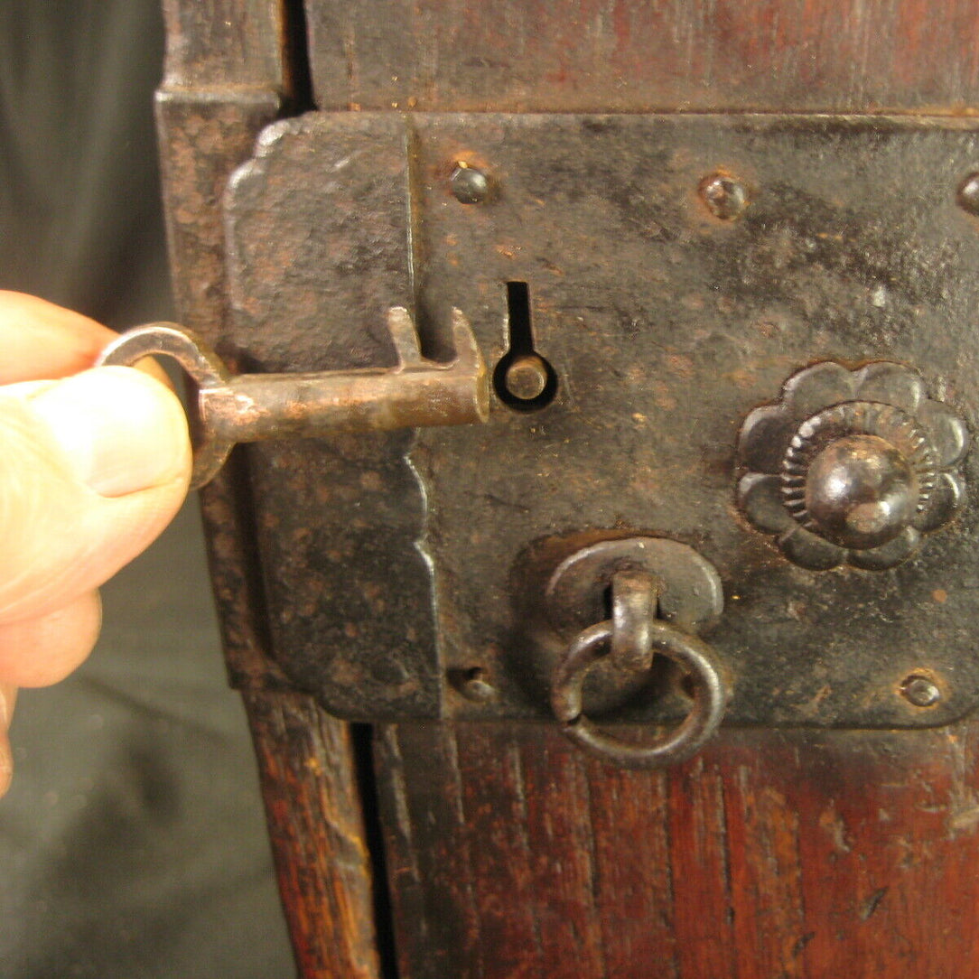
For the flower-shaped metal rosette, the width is 3.1 cm.
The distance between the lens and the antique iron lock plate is 16.4 cm.
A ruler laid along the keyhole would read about 1.7 cm.
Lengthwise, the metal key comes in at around 4.9 cm.
